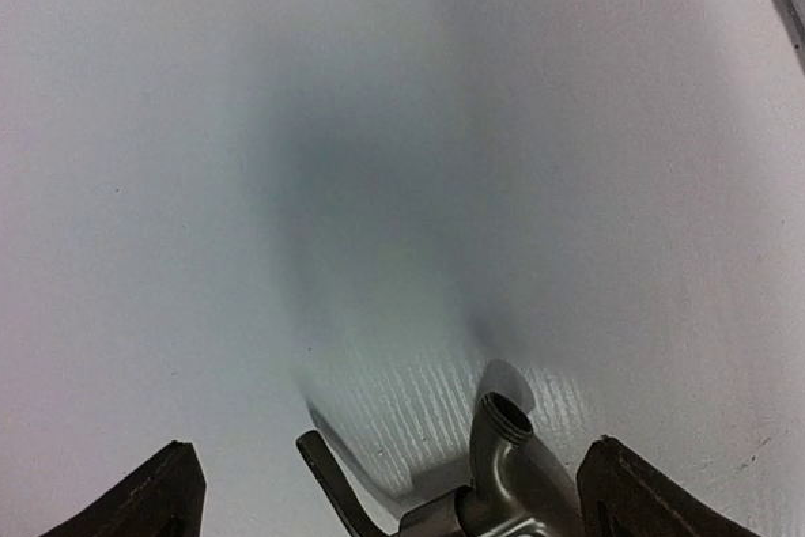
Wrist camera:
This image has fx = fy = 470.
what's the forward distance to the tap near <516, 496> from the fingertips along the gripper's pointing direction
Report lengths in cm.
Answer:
1.5 centimetres
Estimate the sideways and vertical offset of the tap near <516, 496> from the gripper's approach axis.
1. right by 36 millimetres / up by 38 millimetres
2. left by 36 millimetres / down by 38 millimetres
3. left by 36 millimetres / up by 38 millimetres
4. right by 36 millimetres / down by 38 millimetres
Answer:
4. right by 36 millimetres / down by 38 millimetres
